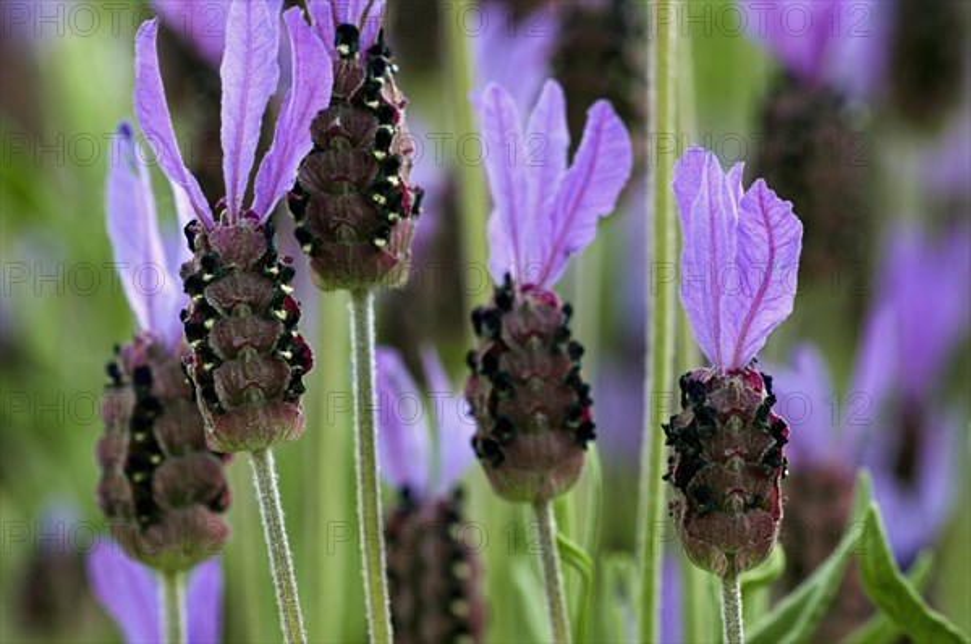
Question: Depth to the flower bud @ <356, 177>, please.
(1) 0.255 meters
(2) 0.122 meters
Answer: 1

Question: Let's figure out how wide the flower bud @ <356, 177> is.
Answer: 0.011 meters.

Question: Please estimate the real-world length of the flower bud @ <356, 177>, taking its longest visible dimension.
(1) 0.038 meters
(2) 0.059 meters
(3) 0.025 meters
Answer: 3

